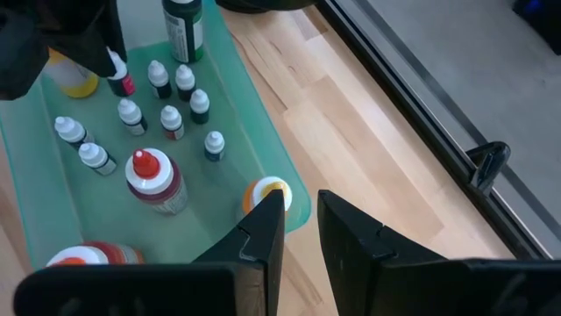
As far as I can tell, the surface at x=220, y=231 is 10.5 inches from the camera.
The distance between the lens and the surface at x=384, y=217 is 12.1 inches.
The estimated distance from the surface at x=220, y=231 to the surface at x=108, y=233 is 3.8 inches.
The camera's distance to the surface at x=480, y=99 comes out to 63.7 inches.
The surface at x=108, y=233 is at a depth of 9.7 inches.
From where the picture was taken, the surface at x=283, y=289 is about 10.3 inches away.
